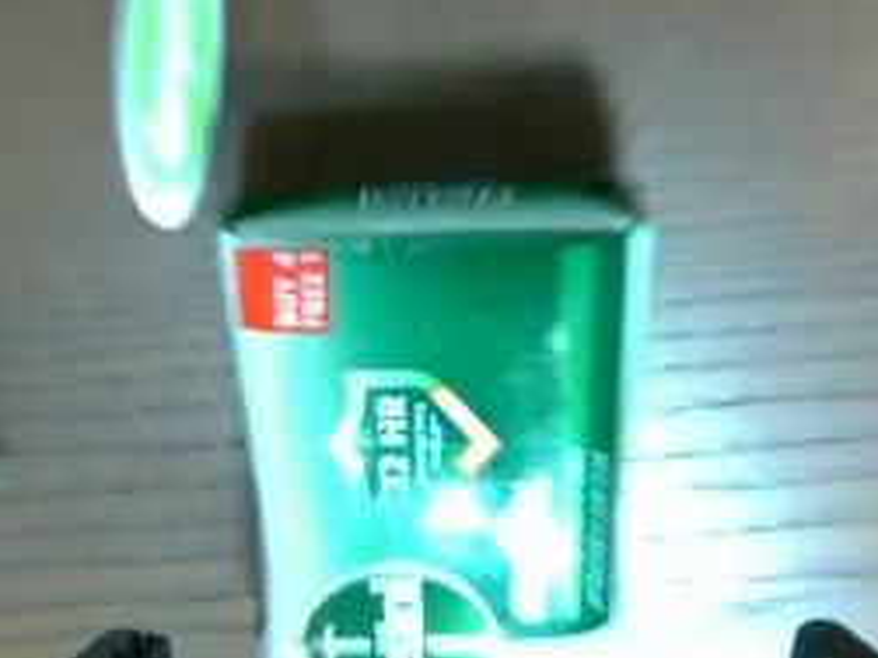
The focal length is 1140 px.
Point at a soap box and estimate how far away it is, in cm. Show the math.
Location: (428, 299)
Opposite edges: (253, 471), (621, 465)
Apparent size = √((621 - 253)² + (471 - 465)²) = 368 px
Actual size ≈ 4.9 cm
Depth = focal length × actual size / apparent size = 1140 × 4.9 / 368 = 15.2 cm
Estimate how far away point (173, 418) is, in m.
0.179
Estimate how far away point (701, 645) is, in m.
0.200
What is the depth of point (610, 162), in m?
0.166
